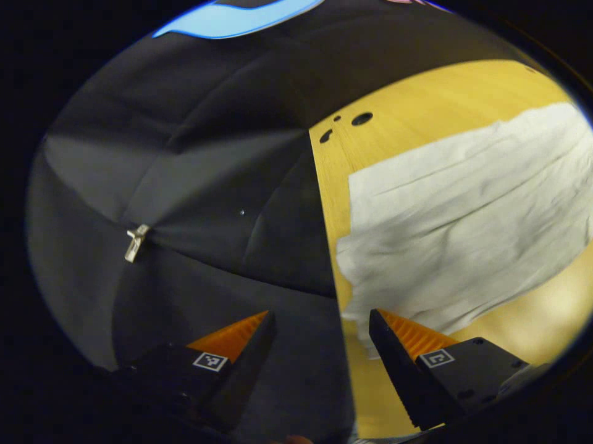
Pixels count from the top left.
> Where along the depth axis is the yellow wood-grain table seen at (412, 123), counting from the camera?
Approx. 263 millimetres
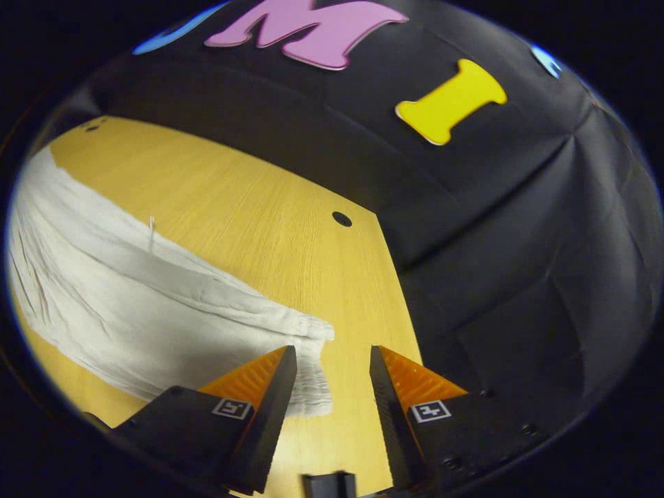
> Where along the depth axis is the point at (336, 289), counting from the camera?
Approx. 350 millimetres
